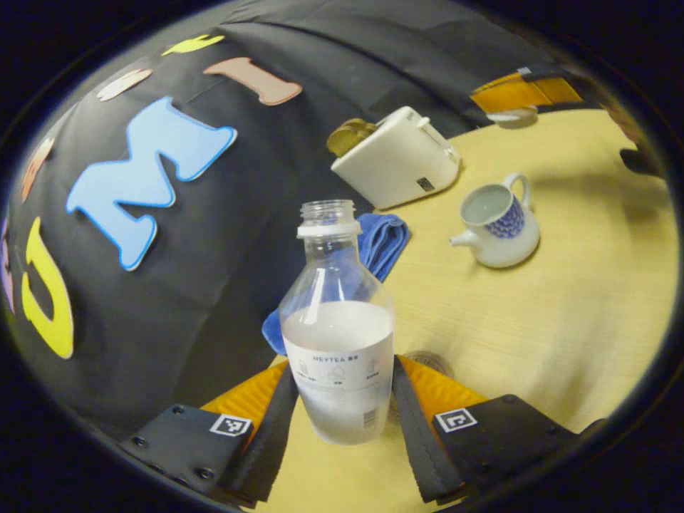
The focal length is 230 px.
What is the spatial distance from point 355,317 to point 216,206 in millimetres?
390

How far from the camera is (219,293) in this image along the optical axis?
0.38m

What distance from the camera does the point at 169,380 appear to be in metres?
0.32

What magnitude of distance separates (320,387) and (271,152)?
0.47 metres

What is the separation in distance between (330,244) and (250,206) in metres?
0.36

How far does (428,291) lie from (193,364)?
47.5cm

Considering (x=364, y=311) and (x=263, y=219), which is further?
(x=263, y=219)

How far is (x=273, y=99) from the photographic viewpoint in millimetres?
397

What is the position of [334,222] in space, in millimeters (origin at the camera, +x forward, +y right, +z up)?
(99, -3, 17)

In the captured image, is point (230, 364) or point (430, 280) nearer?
point (430, 280)

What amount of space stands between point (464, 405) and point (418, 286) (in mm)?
197

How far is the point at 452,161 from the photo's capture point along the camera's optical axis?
311 mm

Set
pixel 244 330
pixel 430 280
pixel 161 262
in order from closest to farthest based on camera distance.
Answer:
pixel 430 280, pixel 161 262, pixel 244 330

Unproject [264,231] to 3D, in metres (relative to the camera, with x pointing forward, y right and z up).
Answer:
(0.413, -0.147, 0.055)

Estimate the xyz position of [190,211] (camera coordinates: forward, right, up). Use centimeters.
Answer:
(35.0, -28.2, 9.8)

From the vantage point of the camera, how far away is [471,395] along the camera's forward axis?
0.07 metres

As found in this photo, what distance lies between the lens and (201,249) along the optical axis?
1.193 ft

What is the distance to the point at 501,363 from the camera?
12.1cm

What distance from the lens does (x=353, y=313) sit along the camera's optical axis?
96 millimetres

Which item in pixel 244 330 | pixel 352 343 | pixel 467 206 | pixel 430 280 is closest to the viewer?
pixel 352 343

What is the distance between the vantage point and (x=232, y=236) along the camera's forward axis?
38.9 cm

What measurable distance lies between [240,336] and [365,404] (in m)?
0.39
